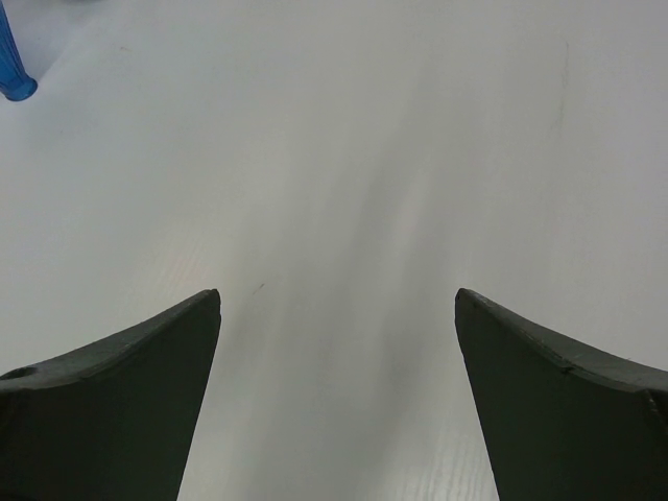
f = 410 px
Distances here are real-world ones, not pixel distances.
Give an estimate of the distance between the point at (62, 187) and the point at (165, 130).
9.9 cm
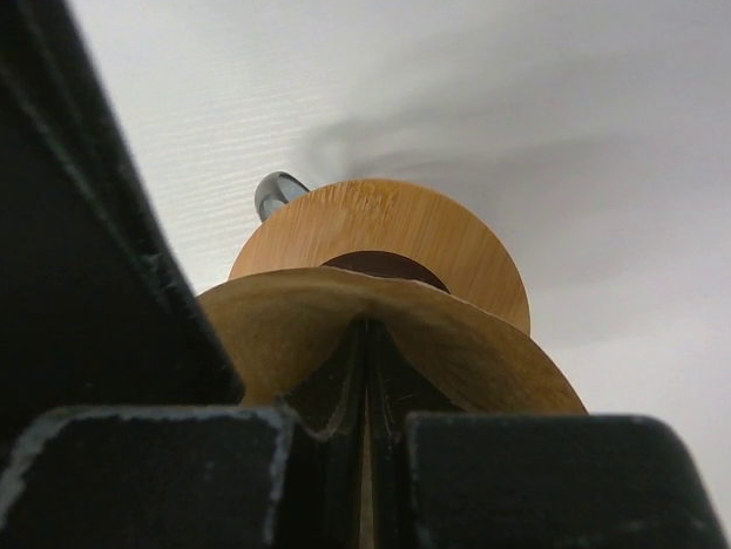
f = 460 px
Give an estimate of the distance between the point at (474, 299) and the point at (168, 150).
20.4 cm
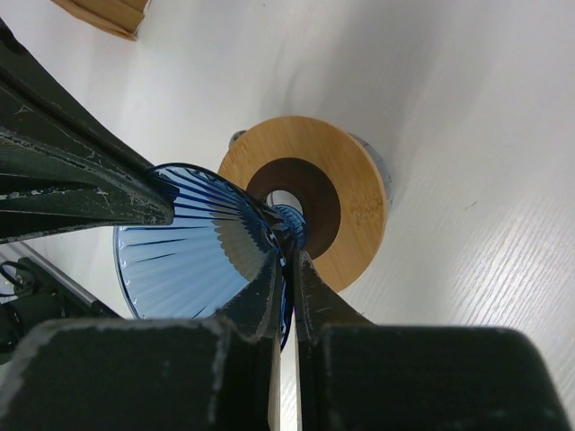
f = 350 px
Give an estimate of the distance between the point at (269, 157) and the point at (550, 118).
20.2 cm
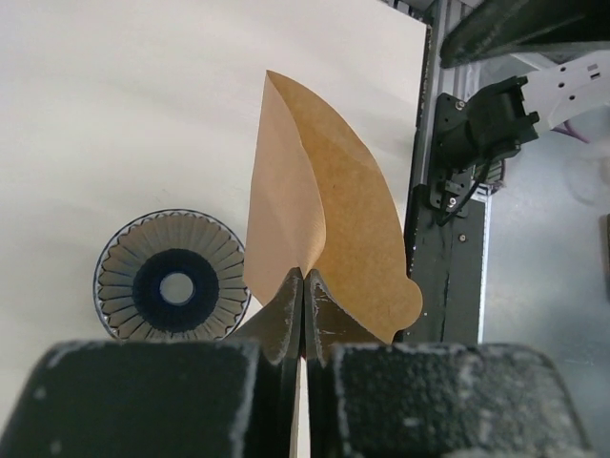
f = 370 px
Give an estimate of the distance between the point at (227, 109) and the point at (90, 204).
19.6 cm
